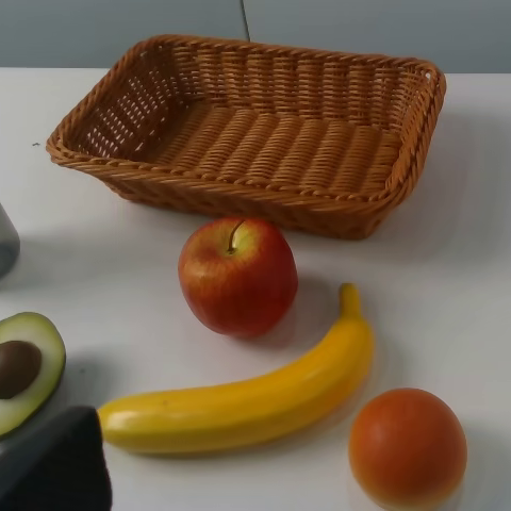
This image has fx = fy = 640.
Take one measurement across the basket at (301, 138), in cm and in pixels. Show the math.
Real size ≈ 28.8 cm
Edge pixels: (66, 116), (426, 153)
Apparent size = √((426 - 66)² + (153 - 116)²) = 362 px
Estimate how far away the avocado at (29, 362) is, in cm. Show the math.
Real size ≈ 6.9 cm
Edge pixels: (29, 312), (29, 417)
Apparent size = 417 - 312 = 105 px
Depth = focal length × real size / apparent size = 640 × 6.9 / 105 = 42.1 cm
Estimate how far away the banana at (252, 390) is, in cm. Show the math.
Real size ≈ 16.3 cm
Edge pixels: (132, 451), (372, 331)
Apparent size = √((372 - 132)² + (451 - 331)²) = 268 px
Depth = focal length × real size / apparent size = 640 × 16.3 / 268 = 38.9 cm
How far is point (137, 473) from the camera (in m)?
0.388
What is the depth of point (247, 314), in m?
0.409
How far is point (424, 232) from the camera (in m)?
0.504
